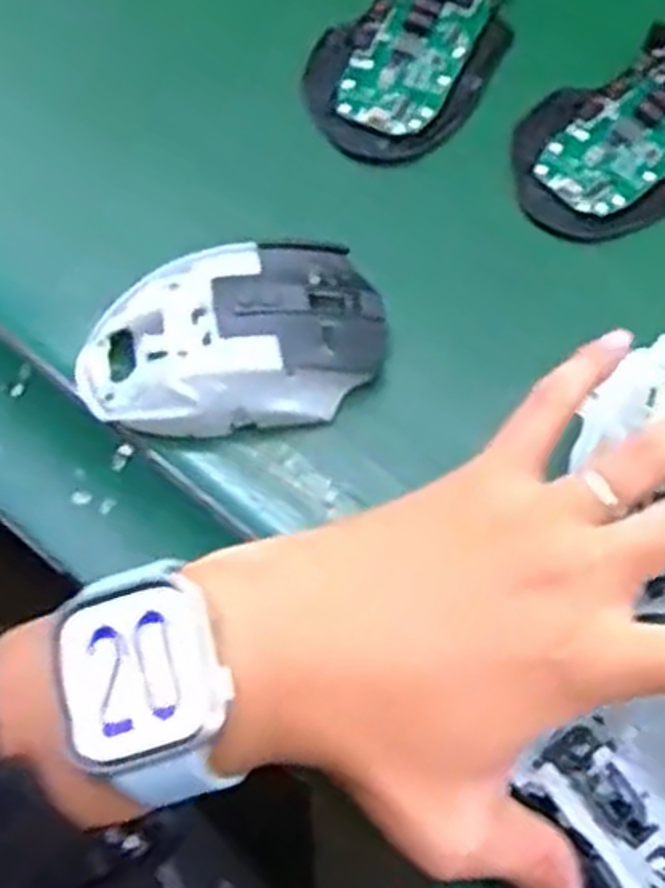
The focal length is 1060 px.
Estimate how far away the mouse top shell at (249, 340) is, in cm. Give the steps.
Endpoints: (74, 367), (387, 324)
Real size: about 12.0 cm
Size in pixels = sqrt((387 - 74)^2 + (367 - 324)^2) = 316 px
Depth = focal length * real size / size in pixels = 1060 * 12.0 / 316 = 40.3 cm
